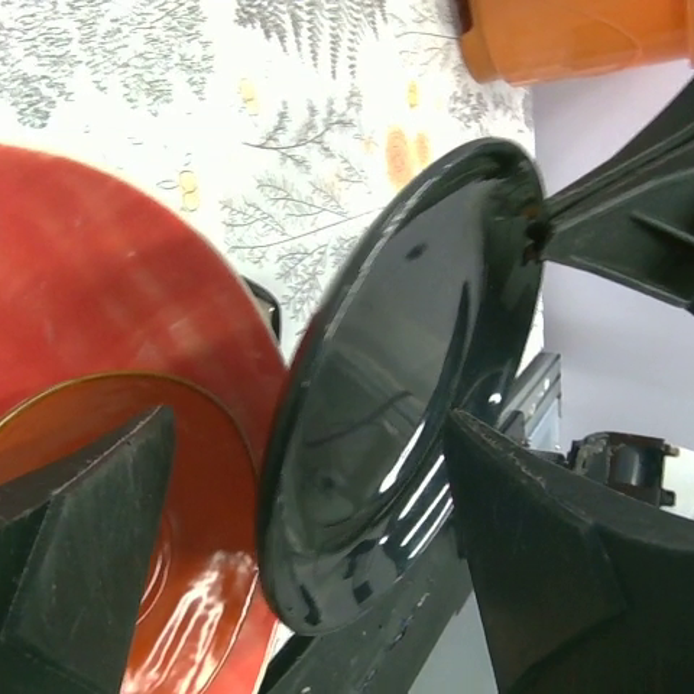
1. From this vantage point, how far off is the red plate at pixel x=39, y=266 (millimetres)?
151mm
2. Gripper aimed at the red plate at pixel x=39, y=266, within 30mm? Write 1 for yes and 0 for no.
0
